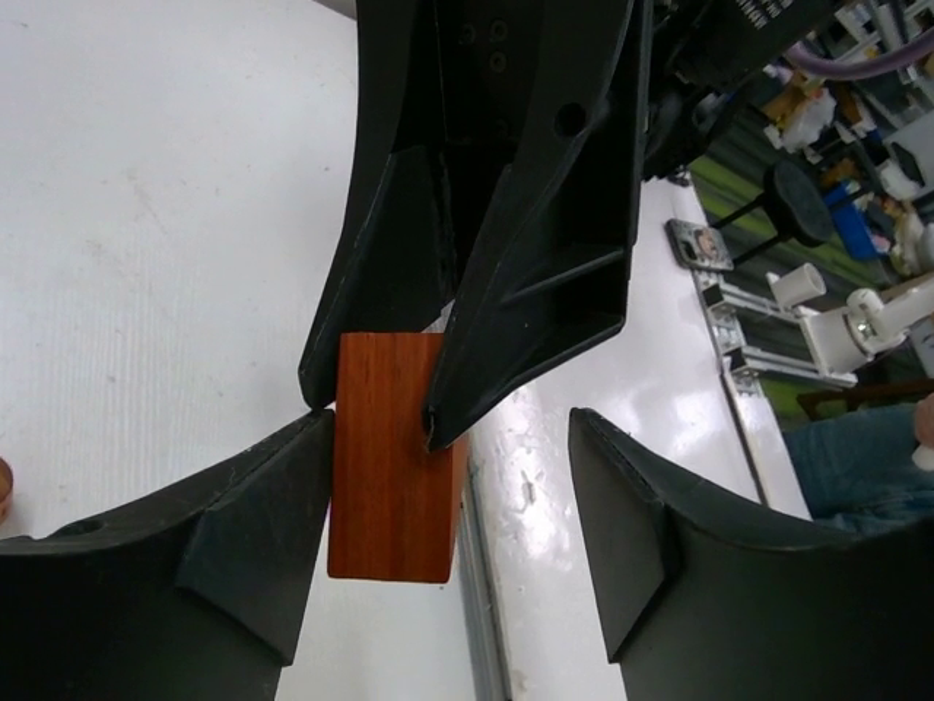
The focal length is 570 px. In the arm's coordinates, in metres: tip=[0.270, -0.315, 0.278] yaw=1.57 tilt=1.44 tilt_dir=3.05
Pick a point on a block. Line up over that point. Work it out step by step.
Block: at (391, 457)
Going straight down, the gripper lands at: (448, 420)
Offset right in the image ~ -0.016 m
Offset up in the image ~ -0.013 m
Image right, in the arm's axes = (cos(yaw), sin(yaw)) = (cos(1.57), sin(1.57)) = (0.001, 1.000)
Image up, in the arm's axes = (-sin(yaw), cos(yaw)) = (-1.000, 0.001)
Move = offset right * image right + offset up * image up = -0.016 * (0.001, 1.000) + (-0.013) * (-1.000, 0.001) = (0.013, -0.016) m
Target = tip + move = (0.270, -0.315) + (0.013, -0.016) = (0.283, -0.331) m
Distance to move = sqrt(0.013**2 + (-0.016)**2) = 0.021 m
Lined up before the move (within 0.02 m)? 0.021 >= 0.02, so no
